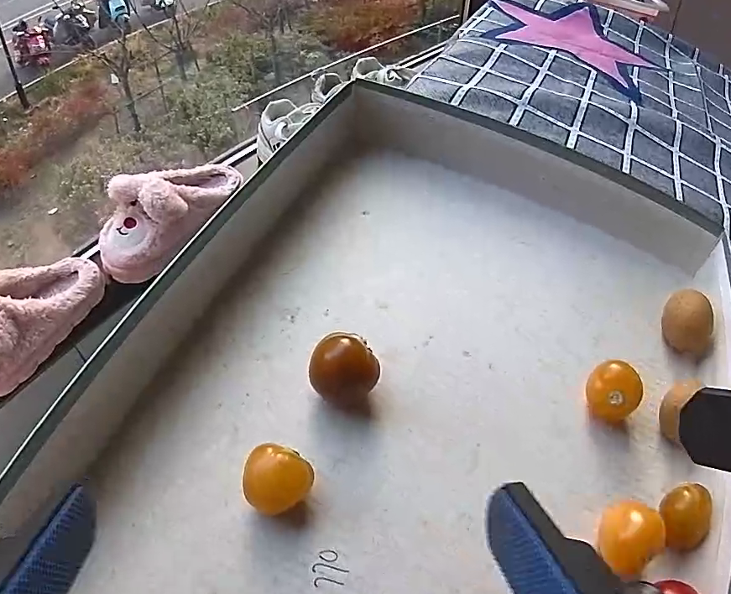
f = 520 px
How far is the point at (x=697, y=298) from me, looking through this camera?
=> 0.195m
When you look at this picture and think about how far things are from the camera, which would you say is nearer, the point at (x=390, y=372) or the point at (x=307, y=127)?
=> The point at (x=390, y=372)
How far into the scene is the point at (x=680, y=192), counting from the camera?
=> 0.288m
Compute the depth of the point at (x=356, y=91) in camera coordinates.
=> 0.252m
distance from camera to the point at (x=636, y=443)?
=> 0.172m
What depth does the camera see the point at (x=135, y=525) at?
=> 0.135m
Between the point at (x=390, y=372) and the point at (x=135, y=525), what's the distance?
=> 0.100m
